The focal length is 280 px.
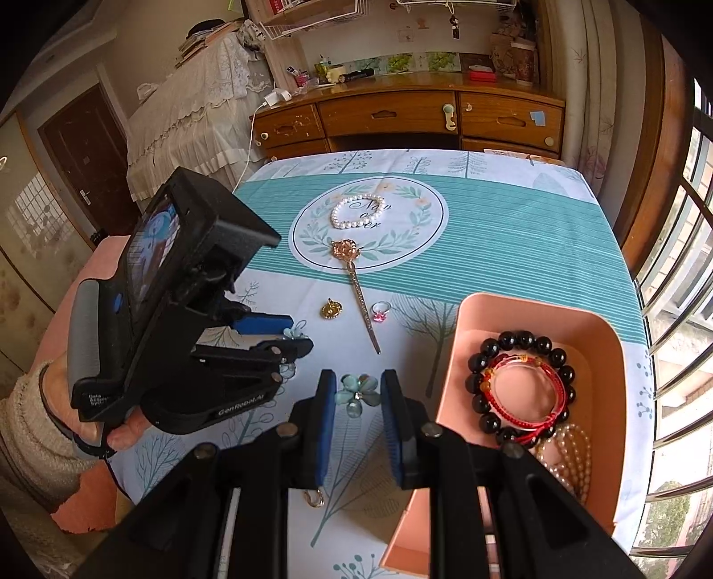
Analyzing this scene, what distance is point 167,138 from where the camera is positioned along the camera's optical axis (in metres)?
1.06

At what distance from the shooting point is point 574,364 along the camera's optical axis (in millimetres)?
162

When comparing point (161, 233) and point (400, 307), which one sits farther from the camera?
point (400, 307)

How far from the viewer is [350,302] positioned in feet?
0.83

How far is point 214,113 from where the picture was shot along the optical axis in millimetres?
894

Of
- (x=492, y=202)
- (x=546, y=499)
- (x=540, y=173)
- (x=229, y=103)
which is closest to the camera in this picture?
(x=546, y=499)

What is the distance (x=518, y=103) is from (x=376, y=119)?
1.552ft

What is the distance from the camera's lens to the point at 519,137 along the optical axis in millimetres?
605

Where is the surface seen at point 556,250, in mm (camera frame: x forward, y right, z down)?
(232, 215, -61)

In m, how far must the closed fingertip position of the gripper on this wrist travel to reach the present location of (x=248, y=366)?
0.07

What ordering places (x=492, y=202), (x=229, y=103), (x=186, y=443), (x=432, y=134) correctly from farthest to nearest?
(x=229, y=103)
(x=432, y=134)
(x=492, y=202)
(x=186, y=443)

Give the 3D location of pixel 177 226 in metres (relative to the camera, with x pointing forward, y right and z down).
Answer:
(0.088, -0.072, -0.032)

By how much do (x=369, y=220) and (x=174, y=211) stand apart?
0.25 m

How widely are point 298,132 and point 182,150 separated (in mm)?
715

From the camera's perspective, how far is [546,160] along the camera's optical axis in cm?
51.9

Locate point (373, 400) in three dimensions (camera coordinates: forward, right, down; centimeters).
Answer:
(12.8, 0.8, 4.5)

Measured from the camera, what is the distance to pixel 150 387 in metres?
0.09

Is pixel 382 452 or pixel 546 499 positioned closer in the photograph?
pixel 546 499

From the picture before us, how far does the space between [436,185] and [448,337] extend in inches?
9.52

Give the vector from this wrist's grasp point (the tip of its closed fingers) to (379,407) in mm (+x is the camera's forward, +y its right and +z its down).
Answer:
(60, 15, 36)

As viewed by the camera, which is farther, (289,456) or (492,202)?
(492,202)

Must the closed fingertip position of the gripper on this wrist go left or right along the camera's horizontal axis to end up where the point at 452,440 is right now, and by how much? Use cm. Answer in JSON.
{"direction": "right", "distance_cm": 2.7}

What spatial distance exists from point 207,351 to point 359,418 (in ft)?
0.38

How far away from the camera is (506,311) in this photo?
17.5cm

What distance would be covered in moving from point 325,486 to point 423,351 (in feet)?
0.41

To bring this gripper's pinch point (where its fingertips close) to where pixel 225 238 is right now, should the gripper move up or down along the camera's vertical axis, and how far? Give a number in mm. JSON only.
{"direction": "up", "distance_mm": 60}

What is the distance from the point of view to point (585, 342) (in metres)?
0.15
